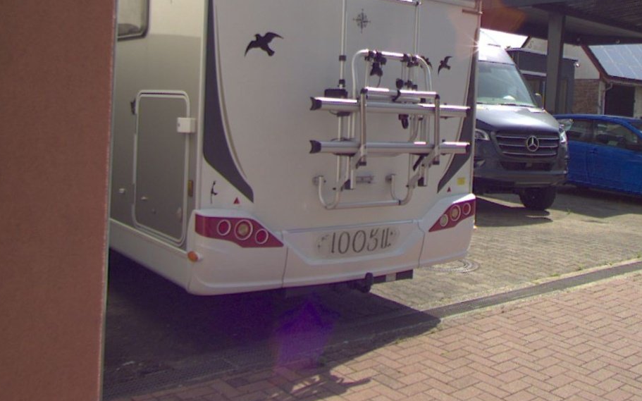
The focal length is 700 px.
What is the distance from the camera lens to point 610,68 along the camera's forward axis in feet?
118

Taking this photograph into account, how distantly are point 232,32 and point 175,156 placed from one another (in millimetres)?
737

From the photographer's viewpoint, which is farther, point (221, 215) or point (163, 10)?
point (221, 215)

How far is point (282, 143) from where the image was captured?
13.7 feet

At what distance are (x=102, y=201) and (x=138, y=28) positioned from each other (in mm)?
877

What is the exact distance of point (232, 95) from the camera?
11.5 feet

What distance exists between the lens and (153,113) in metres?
3.69

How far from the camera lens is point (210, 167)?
3931 mm

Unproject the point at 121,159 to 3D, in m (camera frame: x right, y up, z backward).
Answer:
(-1.02, 0.20, -3.60)

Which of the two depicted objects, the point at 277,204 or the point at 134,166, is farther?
the point at 277,204

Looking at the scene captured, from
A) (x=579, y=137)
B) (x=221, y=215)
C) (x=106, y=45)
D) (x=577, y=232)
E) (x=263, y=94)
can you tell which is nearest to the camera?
(x=106, y=45)

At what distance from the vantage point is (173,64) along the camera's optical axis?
147 inches

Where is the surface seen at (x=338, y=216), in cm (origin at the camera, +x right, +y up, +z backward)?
(11, -9, -448)

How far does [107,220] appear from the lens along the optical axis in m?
3.54

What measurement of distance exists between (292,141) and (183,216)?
2.35 feet

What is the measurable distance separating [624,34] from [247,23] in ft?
68.2

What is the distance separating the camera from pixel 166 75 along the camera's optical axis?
3.70 metres

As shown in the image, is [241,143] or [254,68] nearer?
[241,143]

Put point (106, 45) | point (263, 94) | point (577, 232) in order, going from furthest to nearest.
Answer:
point (577, 232) → point (263, 94) → point (106, 45)

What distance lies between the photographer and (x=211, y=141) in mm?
3902

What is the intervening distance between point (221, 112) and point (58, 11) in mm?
1060

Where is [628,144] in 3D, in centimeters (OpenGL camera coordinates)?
(499, 89, -1120)

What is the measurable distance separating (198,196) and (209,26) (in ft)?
2.98
